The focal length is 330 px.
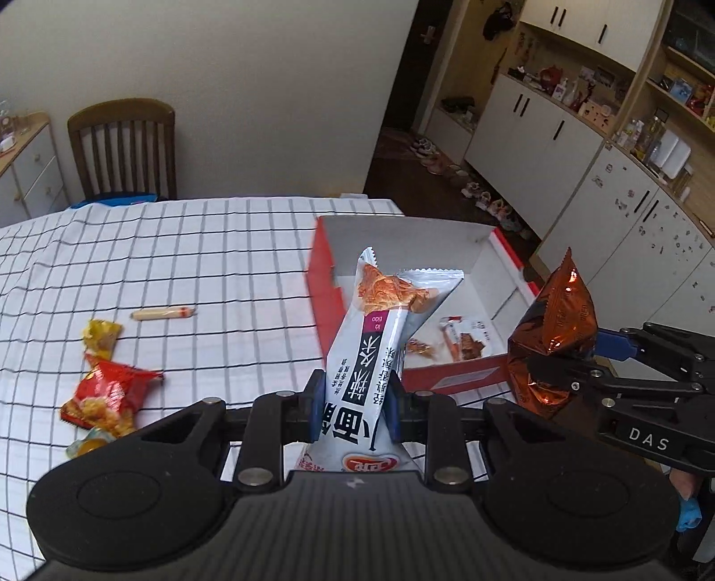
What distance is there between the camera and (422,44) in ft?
7.456

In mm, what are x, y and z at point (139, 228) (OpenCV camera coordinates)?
(-356, -116, 464)

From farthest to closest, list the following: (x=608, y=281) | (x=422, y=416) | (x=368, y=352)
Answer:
(x=608, y=281), (x=368, y=352), (x=422, y=416)

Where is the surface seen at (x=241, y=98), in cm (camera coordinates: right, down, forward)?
(-39.1, -68.9, 96.2)

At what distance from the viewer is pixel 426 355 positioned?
432mm

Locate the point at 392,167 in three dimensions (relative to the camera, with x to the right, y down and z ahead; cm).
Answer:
(29.2, -100.8, 243.5)

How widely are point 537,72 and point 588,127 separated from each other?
2.830 feet

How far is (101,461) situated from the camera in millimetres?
51

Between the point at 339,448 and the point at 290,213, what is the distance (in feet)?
1.652

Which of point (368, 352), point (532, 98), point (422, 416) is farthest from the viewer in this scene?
point (532, 98)

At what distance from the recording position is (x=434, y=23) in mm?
2116

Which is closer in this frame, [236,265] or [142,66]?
[236,265]

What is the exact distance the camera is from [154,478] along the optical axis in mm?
51

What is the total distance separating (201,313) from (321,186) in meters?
1.106

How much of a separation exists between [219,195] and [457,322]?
44.95 inches

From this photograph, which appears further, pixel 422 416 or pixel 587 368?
pixel 587 368

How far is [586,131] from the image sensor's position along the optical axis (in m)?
1.391

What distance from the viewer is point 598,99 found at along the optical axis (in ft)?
4.689

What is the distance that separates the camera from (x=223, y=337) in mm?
385

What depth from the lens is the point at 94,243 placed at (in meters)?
0.423

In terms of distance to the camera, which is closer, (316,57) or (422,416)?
(422,416)

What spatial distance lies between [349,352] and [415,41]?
3122mm

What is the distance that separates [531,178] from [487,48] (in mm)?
1480
